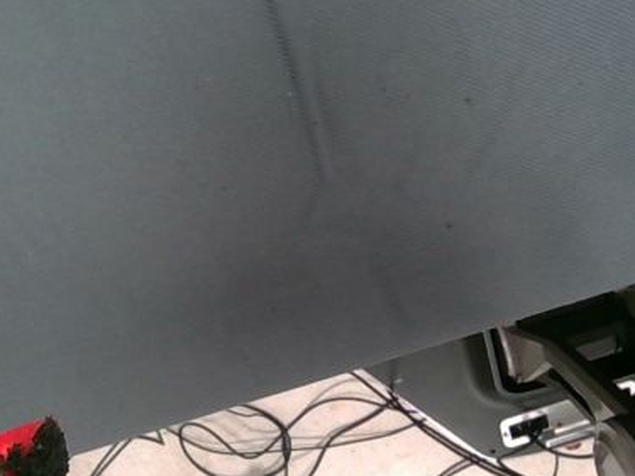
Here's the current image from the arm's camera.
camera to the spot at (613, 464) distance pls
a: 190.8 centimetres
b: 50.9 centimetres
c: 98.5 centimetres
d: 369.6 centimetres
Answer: b
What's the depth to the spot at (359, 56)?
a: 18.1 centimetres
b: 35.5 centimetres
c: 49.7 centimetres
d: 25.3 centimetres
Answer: a
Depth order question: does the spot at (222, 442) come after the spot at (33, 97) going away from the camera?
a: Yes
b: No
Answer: a
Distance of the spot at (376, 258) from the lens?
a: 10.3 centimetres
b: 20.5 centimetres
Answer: b
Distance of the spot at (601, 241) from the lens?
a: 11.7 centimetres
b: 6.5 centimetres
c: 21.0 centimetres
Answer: c
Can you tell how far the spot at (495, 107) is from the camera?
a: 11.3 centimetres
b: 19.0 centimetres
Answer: b
